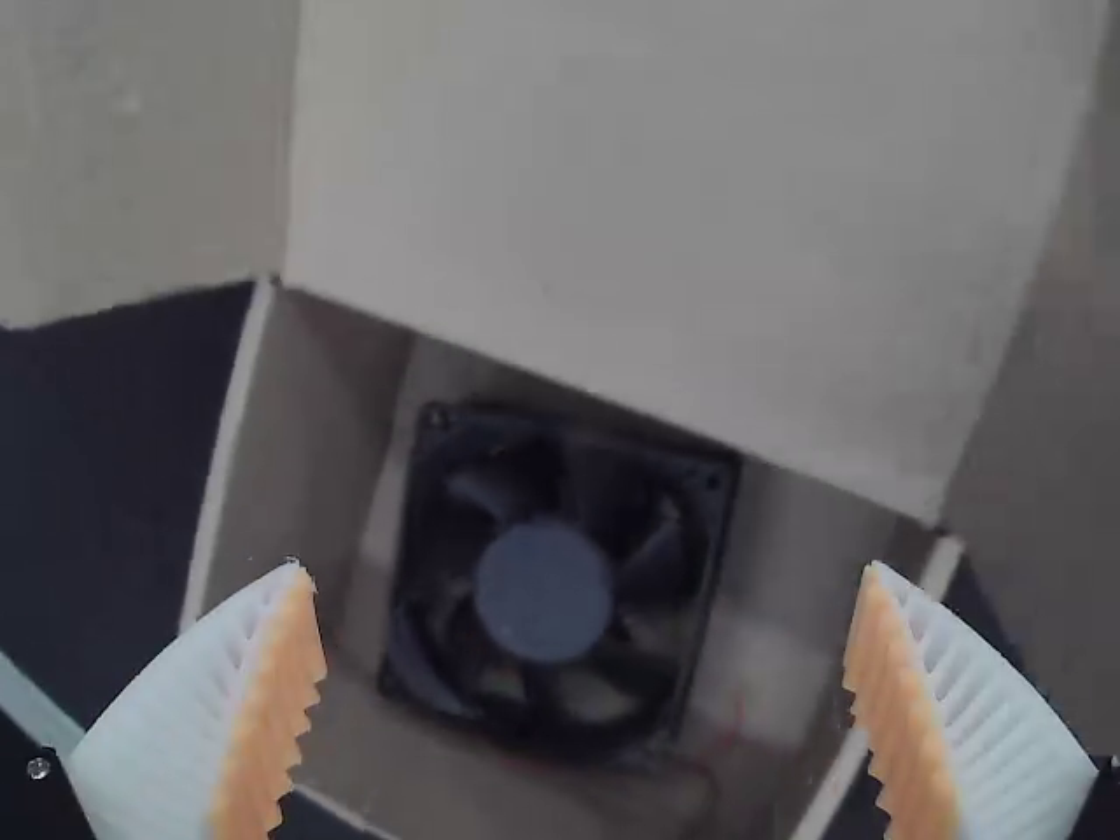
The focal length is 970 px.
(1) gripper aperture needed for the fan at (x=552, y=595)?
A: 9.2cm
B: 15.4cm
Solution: A
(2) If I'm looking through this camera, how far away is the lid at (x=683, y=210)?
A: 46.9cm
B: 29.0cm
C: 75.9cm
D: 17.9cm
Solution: D
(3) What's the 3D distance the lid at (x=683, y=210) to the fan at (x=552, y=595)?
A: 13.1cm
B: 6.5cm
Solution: A
